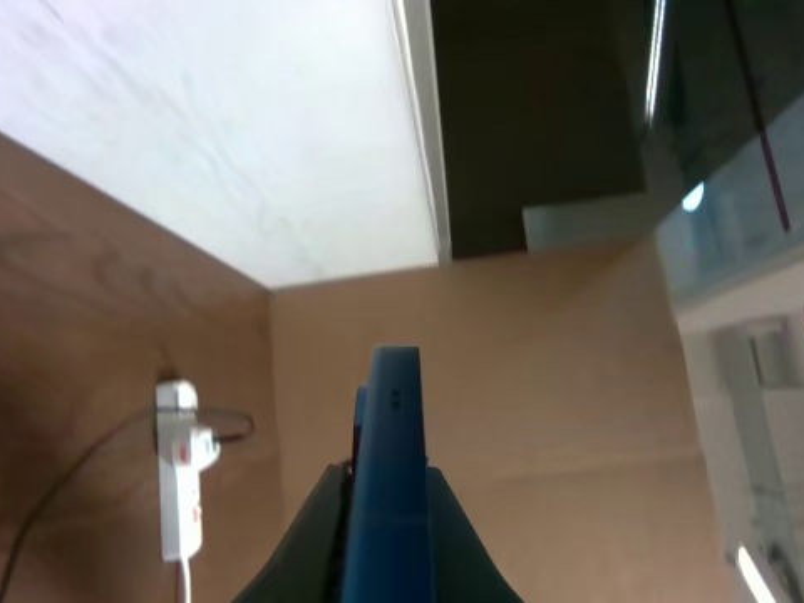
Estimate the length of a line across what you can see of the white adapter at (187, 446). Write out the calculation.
Physical span ≈ 20.9 cm
Endpoints: (185, 380), (192, 554)
Apparent span = sqrt((192 - 185)^2 + (554 - 380)^2) = 174 px
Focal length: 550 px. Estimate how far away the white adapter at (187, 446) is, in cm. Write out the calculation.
Distance from the camera = focal length * physical span / apparent span = 550 * 20.9 / 174 = 66.1 cm
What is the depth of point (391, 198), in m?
0.705
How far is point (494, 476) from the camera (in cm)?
97.8
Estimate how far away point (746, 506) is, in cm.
293.7
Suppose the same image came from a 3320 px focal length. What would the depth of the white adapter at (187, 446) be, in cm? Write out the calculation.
Distance from the camera = focal length * physical span / apparent span = 3320 * 20.9 / 174 = 398.8 cm
